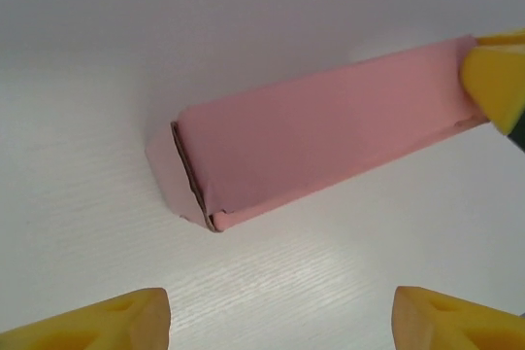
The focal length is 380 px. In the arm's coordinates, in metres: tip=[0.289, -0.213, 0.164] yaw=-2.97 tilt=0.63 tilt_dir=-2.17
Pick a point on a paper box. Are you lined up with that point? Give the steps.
Paper box: at (318, 142)
Where the gripper would land if lowered vertically: (162, 220)
Error right in the image ≈ 0.039 m
Error up in the image ≈ 0.042 m
Image right, in the arm's axes = (cos(yaw), sin(yaw)) = (cos(-2.97), sin(-2.97)) = (-0.985, -0.171)
Image up, in the arm's axes = (-sin(yaw), cos(yaw)) = (0.171, -0.985)
Move = error right × image right + error up × image up = 0.039 × (-0.985, -0.171) + 0.042 × (0.171, -0.985) = (-0.031, -0.048) m
New position = tip + move = (0.289, -0.213) + (-0.031, -0.048) = (0.258, -0.261) m
Length of the move = √((-0.031)² + (-0.048)²) = 0.057 m
Lined up (within 0.02 m)? 0.057 ≥ 0.02, so no
